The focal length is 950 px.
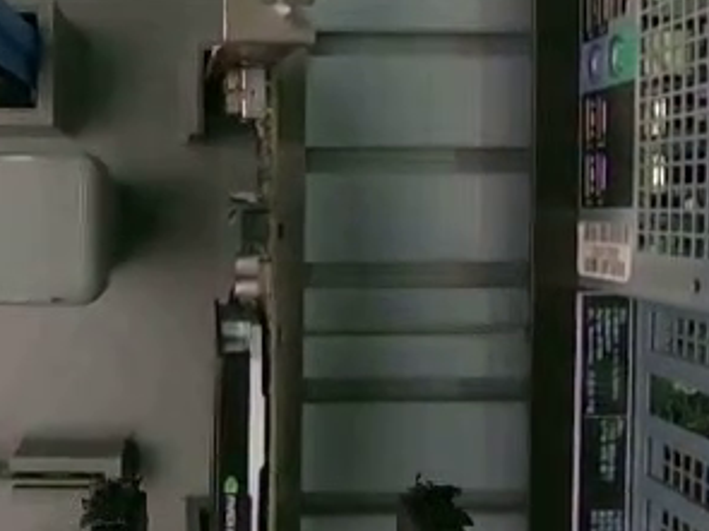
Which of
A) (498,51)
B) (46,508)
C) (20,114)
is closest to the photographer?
(20,114)

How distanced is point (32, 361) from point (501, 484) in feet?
0.544

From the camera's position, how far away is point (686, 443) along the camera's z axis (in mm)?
293

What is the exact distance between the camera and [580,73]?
317 mm

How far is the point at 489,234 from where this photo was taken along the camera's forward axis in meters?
0.332

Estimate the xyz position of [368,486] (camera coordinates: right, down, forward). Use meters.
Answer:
(0.004, 0.076, 0.333)

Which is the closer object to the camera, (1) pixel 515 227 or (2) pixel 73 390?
(2) pixel 73 390

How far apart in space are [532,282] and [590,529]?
8.4 cm

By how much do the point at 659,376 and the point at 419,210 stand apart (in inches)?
3.60

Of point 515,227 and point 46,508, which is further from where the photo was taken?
point 515,227

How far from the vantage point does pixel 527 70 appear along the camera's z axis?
1.085ft

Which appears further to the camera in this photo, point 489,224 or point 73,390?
point 489,224

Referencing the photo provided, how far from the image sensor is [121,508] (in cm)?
13.7

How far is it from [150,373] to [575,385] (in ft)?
0.461

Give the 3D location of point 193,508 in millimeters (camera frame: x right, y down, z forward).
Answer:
(-53, 79, 308)

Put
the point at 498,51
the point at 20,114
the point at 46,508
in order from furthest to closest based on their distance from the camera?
the point at 498,51
the point at 46,508
the point at 20,114

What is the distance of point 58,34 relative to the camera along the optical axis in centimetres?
27.1

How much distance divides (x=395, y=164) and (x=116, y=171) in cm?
9.4

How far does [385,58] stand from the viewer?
1.062 feet

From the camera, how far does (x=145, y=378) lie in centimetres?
31.3

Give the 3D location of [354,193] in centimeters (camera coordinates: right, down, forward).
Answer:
(-0.1, -2.5, 32.5)

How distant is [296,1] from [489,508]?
20.8 centimetres

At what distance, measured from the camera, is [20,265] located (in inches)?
6.68
